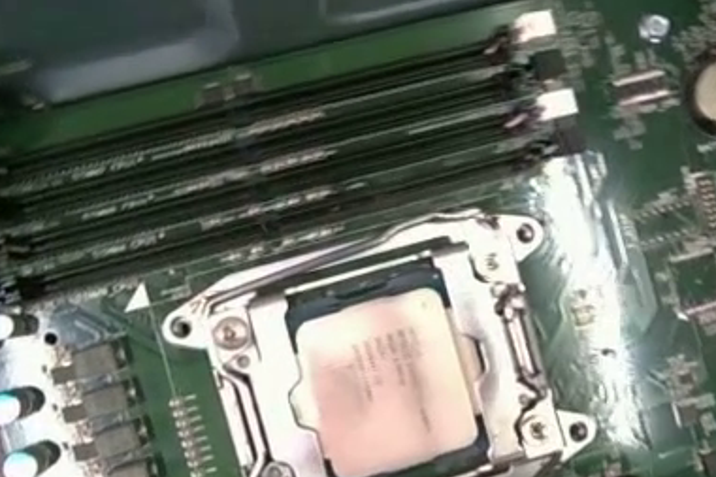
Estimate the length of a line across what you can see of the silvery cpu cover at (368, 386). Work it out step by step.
Actual span ≈ 8.3 cm
Edges: (228, 427), (534, 338)
Apparent span = √((534 - 228)² + (427 - 338)²) = 319 px
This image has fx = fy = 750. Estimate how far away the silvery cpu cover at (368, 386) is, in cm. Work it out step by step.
Distance = focal length · actual span / apparent span = 750 · 8.3 / 319 = 19.5 cm
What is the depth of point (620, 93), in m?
0.209
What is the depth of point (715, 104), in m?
0.206
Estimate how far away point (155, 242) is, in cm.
19.2
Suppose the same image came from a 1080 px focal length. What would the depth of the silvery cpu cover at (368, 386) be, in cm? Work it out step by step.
Distance = focal length · actual span / apparent span = 1080 · 8.3 / 319 = 28.1 cm
